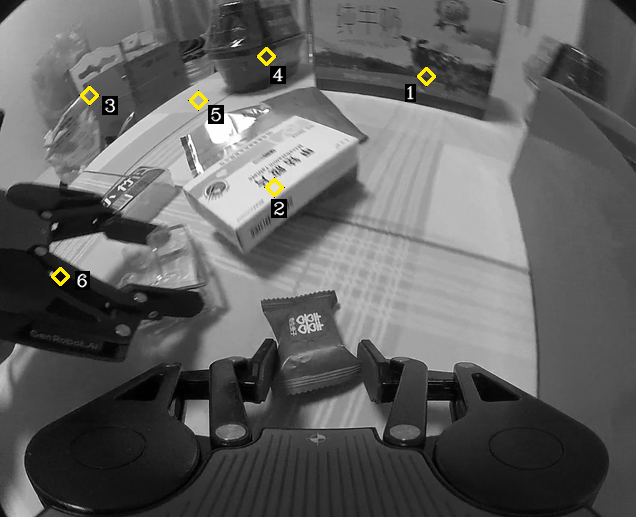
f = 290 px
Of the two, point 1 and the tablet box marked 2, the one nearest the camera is the tablet box marked 2.
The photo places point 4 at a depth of 38.0 cm.
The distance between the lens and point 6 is 10.2 cm.
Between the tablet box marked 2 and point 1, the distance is 33.1 cm.
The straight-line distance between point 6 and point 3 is 110.2 cm.
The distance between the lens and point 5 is 43.7 cm.
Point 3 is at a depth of 68.1 cm.
